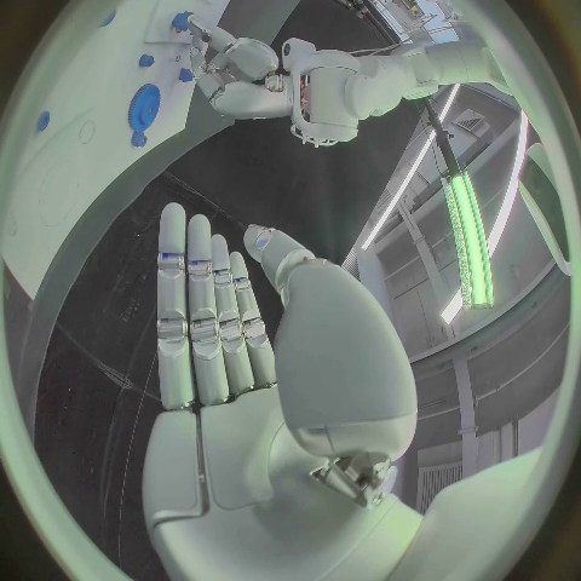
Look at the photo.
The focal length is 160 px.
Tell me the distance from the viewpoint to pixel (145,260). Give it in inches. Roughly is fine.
23
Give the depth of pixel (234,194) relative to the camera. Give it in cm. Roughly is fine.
91
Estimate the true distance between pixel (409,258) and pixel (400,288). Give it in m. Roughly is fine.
0.46
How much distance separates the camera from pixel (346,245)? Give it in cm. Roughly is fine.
126
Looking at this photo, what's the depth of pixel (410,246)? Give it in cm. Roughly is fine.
226
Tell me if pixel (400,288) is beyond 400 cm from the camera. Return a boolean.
False
